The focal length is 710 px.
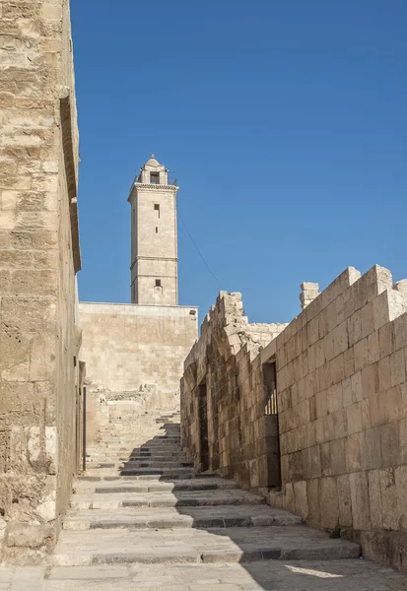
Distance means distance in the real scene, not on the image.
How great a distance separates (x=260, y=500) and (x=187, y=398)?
805 cm

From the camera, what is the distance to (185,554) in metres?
6.02

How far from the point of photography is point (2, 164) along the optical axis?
629 centimetres

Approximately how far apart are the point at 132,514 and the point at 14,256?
12.3ft

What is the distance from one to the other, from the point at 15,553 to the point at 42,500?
0.44 metres

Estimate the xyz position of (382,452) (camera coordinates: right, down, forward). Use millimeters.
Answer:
(1459, 1279, 5754)

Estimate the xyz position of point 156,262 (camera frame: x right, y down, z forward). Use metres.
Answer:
(-3.10, -2.16, 46.31)

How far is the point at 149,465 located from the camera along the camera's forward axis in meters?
14.8

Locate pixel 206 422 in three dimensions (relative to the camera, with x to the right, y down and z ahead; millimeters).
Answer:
(63, 2718, 15180)

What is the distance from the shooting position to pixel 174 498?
9.55 metres

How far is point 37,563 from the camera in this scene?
5.52m

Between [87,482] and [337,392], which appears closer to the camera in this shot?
[337,392]

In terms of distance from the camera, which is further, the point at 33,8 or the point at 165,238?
the point at 165,238

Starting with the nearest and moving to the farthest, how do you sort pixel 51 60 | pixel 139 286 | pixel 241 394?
pixel 51 60 < pixel 241 394 < pixel 139 286

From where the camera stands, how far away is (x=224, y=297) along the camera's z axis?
42.5 feet

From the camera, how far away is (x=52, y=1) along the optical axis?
6551 mm

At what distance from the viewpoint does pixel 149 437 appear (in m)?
18.5

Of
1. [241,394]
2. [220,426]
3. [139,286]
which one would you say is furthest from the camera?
[139,286]

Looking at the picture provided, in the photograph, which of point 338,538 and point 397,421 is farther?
point 338,538

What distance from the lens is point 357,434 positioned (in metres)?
6.36

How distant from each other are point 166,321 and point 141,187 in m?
14.4

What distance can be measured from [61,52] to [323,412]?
437cm

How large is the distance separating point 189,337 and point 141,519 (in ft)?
92.0
